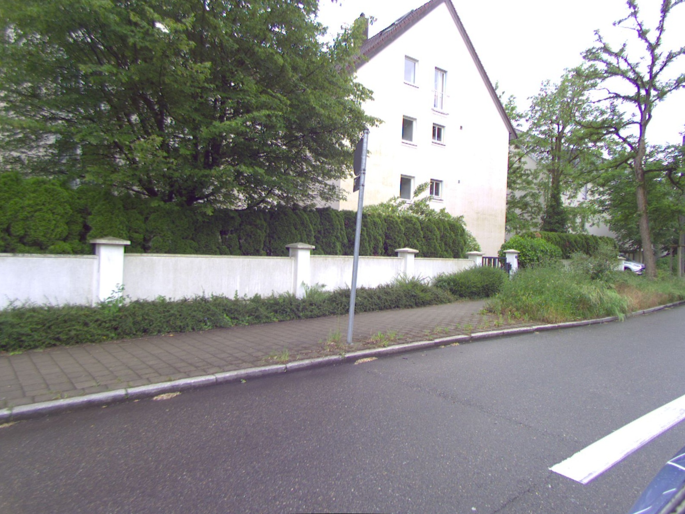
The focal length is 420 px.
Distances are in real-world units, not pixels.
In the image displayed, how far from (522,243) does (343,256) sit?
9.60 metres

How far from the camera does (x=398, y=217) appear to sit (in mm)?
13227

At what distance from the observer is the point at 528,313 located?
936 cm

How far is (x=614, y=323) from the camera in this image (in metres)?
9.81

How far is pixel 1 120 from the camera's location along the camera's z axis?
20.6 ft

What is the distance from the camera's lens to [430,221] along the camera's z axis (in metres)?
13.7

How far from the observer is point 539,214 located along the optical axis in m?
35.0

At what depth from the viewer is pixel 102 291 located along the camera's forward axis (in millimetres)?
6899

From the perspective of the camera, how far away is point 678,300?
13.5 metres

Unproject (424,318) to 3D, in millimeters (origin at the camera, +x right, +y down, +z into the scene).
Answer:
(1687, 1216, 8820)

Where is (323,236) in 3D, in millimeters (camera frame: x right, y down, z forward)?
(-500, -499, 10770)

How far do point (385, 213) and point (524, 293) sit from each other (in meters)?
6.42

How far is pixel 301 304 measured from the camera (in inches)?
349

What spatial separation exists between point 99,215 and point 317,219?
500cm

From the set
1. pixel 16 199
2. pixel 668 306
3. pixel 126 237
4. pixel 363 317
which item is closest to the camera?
pixel 16 199

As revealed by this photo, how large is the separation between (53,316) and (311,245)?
16.8 feet

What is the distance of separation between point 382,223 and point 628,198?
12.4m

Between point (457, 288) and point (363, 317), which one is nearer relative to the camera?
point (363, 317)

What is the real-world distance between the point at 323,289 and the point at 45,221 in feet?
18.6

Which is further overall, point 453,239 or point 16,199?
point 453,239

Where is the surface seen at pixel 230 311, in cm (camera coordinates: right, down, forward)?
(-212, 100, 803)

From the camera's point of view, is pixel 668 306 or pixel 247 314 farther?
pixel 668 306

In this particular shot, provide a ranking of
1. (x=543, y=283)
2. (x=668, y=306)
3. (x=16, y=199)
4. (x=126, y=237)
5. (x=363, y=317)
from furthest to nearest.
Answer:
(x=668, y=306)
(x=543, y=283)
(x=363, y=317)
(x=126, y=237)
(x=16, y=199)
